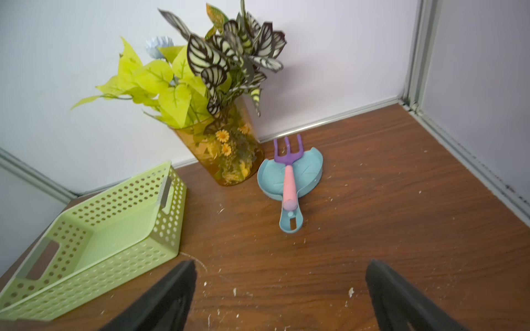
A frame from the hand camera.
If the image were rotated 180 degrees, which side would the light green storage box near (114, 257) be on, left or right?

right

If this photo were printed and then turned round through a half circle, which side would the light green storage box near (114, 257) be on, left or right?

right

